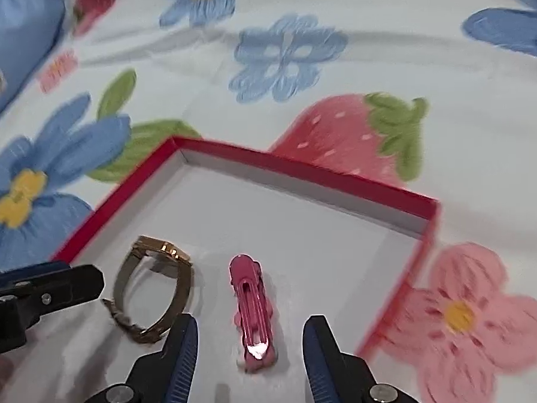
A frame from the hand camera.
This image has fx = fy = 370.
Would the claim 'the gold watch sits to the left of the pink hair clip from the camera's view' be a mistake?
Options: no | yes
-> no
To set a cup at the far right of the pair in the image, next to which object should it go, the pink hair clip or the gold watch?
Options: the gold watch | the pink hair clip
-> the pink hair clip
